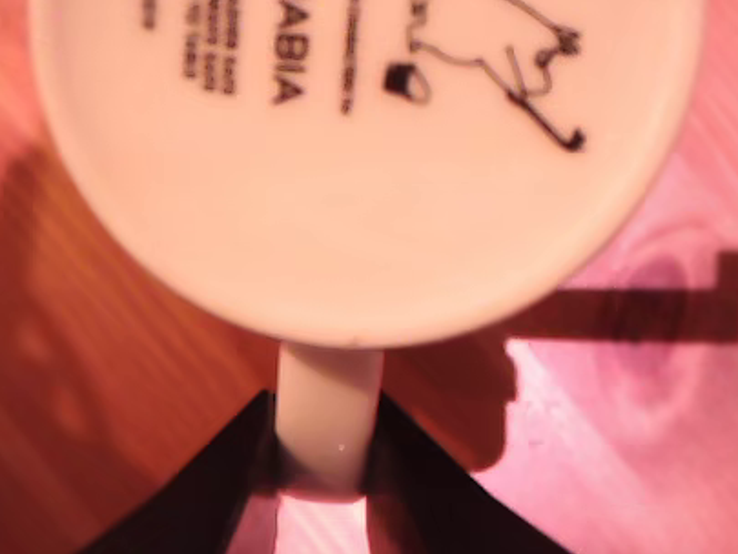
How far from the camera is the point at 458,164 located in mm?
88

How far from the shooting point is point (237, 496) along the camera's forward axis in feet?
0.316

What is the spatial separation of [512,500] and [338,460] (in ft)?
0.242

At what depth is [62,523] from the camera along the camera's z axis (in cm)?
17.5

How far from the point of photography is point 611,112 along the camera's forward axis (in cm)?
8.7

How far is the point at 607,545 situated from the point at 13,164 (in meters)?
0.145

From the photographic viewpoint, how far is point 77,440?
17.2cm

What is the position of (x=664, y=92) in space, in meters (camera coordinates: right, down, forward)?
(0.030, -0.019, 0.087)

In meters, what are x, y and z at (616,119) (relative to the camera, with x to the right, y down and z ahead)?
(0.025, -0.016, 0.087)

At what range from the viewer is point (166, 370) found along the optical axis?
0.171 metres

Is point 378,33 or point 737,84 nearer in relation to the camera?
point 378,33

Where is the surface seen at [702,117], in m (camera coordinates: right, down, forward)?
(0.065, -0.031, 0.167)

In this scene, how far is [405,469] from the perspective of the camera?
0.104 meters

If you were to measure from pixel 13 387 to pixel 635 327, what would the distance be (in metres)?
0.128

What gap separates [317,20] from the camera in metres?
0.087

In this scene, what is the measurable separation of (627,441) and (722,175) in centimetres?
5.6

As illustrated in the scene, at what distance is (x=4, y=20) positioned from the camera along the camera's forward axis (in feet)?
0.528

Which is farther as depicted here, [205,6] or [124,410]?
[124,410]

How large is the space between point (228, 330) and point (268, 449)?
61 millimetres

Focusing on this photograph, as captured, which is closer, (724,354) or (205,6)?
(205,6)

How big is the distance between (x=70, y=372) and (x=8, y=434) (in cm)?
1.9
